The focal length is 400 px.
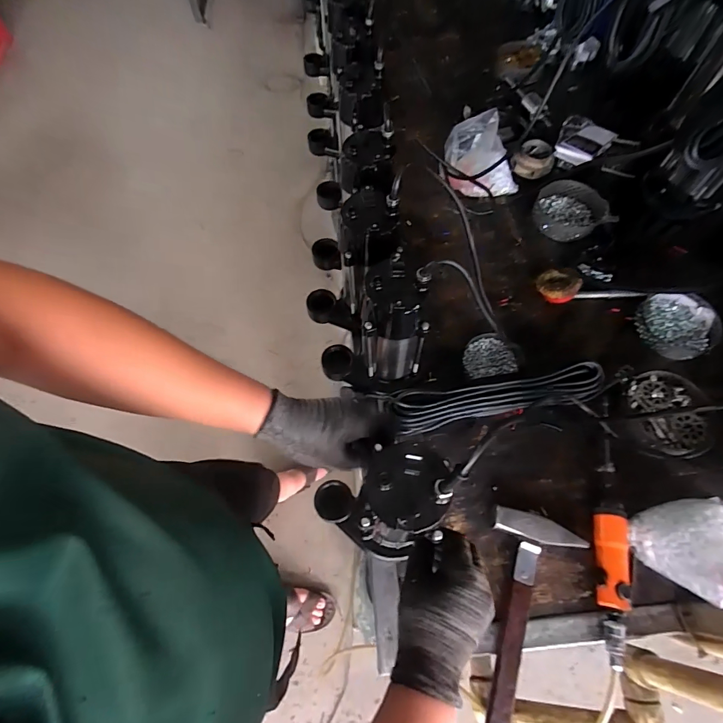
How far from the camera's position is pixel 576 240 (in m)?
0.83

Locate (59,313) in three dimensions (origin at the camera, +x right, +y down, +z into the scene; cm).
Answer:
(-25.2, -4.0, 33.6)

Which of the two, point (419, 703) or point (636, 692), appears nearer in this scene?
point (419, 703)

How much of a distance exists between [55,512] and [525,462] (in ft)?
1.99

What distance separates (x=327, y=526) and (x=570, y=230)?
3.590ft

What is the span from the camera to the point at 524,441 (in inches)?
25.79

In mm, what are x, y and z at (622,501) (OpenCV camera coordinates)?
(384, 207, 592)

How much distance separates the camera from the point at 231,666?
0.29m

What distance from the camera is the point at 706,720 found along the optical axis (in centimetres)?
114.4

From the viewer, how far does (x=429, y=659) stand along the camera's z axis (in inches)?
13.97

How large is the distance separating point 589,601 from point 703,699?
136mm

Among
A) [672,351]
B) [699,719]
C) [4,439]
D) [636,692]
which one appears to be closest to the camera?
[4,439]

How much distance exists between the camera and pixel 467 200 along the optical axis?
0.87m

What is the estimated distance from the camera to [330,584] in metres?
1.26

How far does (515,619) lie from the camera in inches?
20.59

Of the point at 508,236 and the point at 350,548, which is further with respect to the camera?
the point at 350,548

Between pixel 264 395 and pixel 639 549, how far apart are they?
562 mm

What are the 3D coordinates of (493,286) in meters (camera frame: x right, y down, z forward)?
(0.259, -0.148, 0.793)

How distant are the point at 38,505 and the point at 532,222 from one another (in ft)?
2.96

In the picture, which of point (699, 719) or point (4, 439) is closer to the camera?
point (4, 439)

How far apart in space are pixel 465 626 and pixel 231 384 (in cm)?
32.1

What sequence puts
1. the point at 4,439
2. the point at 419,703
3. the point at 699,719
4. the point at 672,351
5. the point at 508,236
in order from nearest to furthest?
1. the point at 4,439
2. the point at 419,703
3. the point at 672,351
4. the point at 508,236
5. the point at 699,719

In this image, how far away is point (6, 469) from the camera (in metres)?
0.21
